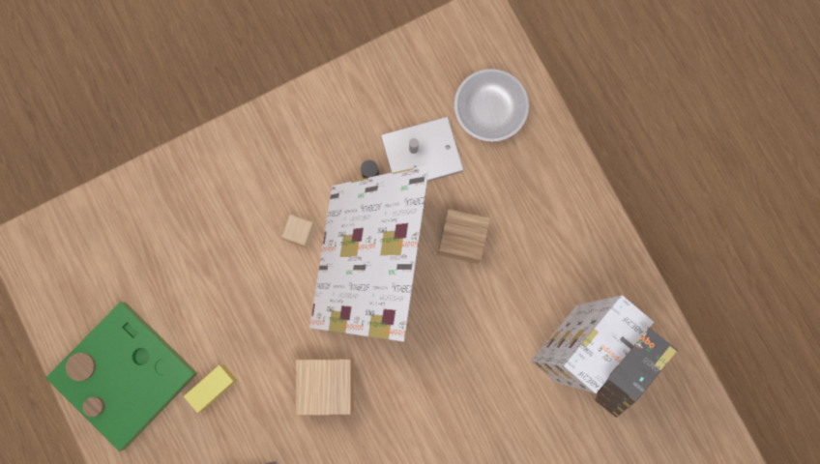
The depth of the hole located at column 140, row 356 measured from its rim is 1.3 cm.
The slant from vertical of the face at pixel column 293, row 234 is 89°.
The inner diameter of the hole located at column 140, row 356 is 1.8 cm.
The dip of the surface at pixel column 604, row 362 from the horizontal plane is 0°.
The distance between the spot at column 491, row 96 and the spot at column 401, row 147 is 11.6 cm.
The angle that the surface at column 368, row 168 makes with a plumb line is 90°.
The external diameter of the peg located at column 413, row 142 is 1.0 cm.
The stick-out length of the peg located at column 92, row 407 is 0.9 cm.
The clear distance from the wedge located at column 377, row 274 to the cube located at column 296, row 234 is 1.1 cm.
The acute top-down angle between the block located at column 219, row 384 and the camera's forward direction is 47°.
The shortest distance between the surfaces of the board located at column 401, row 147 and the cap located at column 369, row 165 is 1.3 cm.
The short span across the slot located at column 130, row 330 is 0.8 cm.
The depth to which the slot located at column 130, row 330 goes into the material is 0.9 cm.
